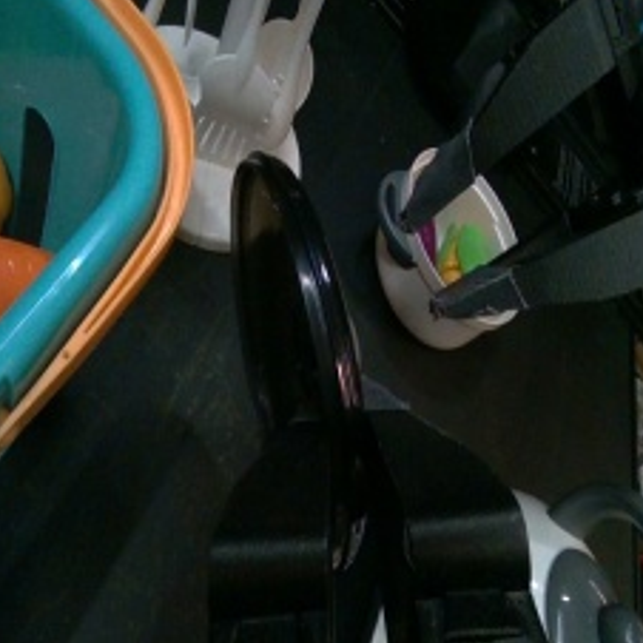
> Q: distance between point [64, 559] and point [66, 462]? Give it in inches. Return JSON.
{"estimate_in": 1.4}
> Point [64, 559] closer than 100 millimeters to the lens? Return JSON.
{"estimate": false}
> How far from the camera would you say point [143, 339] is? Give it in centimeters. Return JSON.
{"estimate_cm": 26.3}
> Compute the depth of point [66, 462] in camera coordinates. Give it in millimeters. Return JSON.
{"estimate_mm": 225}
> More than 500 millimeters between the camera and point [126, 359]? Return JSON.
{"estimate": false}
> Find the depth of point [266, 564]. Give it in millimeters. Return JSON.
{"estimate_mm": 70}
